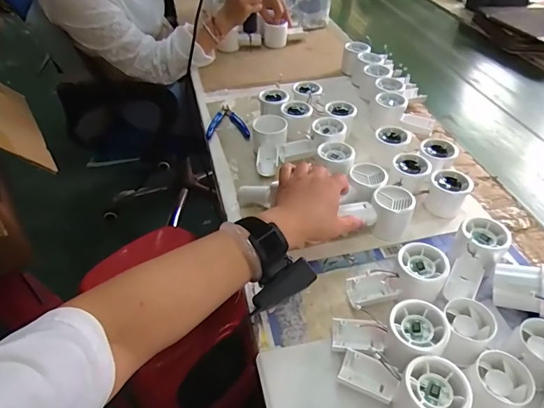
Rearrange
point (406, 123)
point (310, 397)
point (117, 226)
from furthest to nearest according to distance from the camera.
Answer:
point (117, 226), point (406, 123), point (310, 397)

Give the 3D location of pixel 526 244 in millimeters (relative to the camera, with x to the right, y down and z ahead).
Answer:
(354, 57, 553)

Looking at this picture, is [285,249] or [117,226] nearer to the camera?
[285,249]

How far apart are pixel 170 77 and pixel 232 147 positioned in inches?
14.32

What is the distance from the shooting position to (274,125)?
2.221ft

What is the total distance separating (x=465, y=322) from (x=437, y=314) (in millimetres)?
43

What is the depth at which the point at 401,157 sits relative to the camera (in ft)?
2.004

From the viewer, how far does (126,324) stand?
32.7 centimetres

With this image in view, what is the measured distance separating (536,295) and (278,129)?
434mm

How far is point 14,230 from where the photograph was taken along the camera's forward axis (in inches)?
28.94

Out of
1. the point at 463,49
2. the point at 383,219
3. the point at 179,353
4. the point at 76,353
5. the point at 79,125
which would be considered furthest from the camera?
the point at 463,49

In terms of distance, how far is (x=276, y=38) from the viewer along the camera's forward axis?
1.038m

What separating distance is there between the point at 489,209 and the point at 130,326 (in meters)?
0.533

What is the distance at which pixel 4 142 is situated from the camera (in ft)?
2.282

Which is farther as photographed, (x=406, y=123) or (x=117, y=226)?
(x=117, y=226)

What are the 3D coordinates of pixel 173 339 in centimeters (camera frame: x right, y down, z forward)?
(-9.0, 12.4, 36.4)

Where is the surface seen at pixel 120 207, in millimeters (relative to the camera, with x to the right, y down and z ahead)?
(-599, 12, 1573)

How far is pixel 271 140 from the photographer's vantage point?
2.203 ft

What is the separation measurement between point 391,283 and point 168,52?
2.474ft

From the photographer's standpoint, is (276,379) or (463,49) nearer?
(276,379)

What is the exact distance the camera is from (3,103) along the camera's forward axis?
813 millimetres

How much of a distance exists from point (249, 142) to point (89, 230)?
1064mm

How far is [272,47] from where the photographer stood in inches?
41.43
